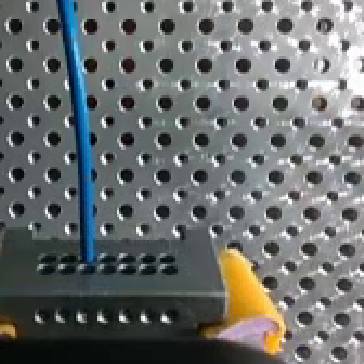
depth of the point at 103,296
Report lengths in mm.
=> Roughly 108 millimeters.
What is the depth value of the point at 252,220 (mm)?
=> Roughly 363 millimeters.
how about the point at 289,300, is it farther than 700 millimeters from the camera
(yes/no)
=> No.
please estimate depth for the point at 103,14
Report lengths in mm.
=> Roughly 336 millimeters.
